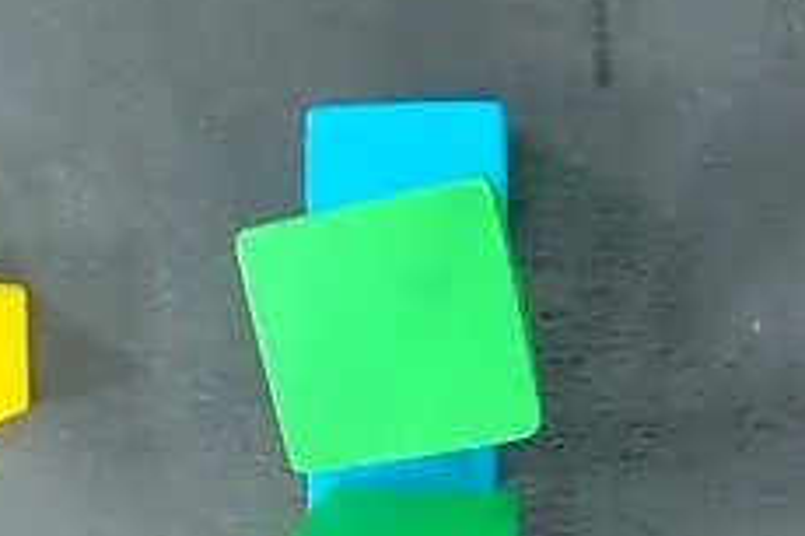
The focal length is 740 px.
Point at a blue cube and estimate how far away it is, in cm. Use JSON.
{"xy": [379, 148], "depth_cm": 10.7}
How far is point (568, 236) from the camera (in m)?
0.134
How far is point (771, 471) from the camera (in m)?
0.138
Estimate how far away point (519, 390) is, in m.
0.082
